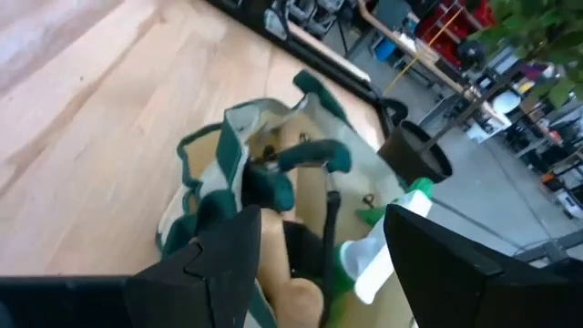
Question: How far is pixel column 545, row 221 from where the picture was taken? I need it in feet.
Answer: Somewhere near 13.2 feet.

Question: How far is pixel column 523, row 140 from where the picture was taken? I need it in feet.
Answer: Somewhere near 14.5 feet.

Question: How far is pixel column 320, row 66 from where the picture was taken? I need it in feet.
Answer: Somewhere near 2.2 feet.

